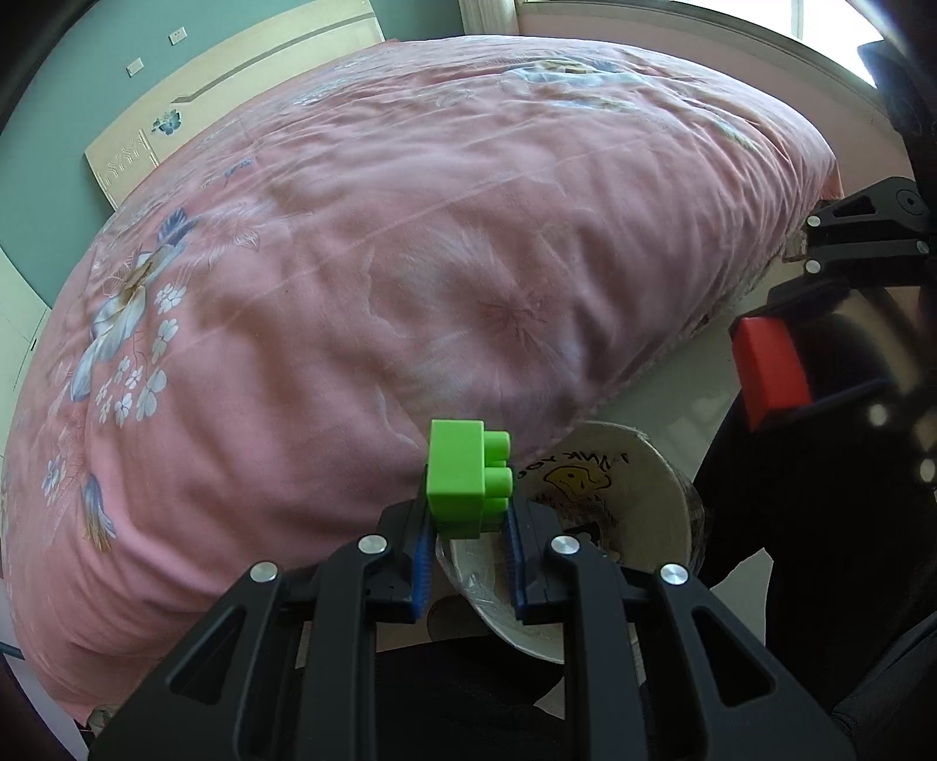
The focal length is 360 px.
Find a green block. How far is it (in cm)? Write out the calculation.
Location: (469, 479)
Edge pixels: (426, 479), (512, 479)
Size in pixels = 512 - 426 = 86 px
Physical size ≈ 2.2 cm
Distance from the camera = focal length × physical size / size in pixels = 360 × 2.2 / 86 = 9.2 cm
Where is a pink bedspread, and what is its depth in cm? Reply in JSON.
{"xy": [486, 228], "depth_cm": 16.3}
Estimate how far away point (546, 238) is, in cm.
16.6
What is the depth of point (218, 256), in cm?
18.8
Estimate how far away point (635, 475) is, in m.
0.382
